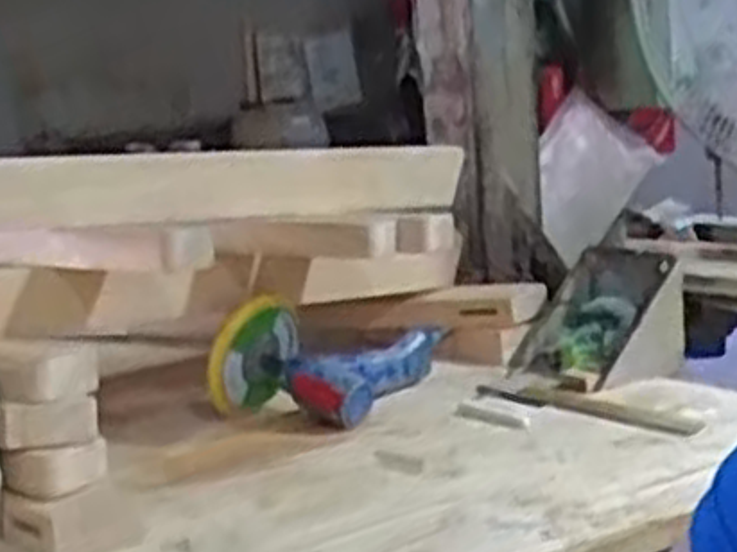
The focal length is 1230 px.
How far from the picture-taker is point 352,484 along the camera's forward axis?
933 millimetres

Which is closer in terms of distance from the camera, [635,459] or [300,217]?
[635,459]

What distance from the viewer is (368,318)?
1.41 meters

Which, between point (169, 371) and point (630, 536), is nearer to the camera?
point (630, 536)

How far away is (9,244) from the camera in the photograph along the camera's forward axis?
958mm

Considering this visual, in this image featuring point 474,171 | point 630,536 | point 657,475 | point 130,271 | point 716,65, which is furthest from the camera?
point 716,65

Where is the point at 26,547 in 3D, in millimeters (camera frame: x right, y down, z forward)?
(-236, 187, 846)

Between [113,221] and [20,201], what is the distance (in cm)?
10.3

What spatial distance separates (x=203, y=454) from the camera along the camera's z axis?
3.483 feet

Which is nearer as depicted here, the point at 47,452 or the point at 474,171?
the point at 47,452

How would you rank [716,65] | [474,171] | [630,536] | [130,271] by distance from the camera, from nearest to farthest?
1. [630,536]
2. [130,271]
3. [474,171]
4. [716,65]

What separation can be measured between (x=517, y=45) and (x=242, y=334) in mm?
543

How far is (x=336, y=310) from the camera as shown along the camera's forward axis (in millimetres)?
1334

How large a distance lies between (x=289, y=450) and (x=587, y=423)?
26.0 centimetres

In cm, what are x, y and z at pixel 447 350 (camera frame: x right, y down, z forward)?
(8.5, 8.1, 133.0)

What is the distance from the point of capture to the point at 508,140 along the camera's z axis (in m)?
1.48

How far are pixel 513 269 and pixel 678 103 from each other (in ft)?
1.29

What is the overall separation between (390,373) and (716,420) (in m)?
0.32

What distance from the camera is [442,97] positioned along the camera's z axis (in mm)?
1475

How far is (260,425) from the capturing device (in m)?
1.14

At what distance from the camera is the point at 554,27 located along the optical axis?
1.71 m

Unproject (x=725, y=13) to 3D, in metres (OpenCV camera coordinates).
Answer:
(0.473, -0.348, 1.641)

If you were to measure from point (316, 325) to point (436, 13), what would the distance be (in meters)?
0.41
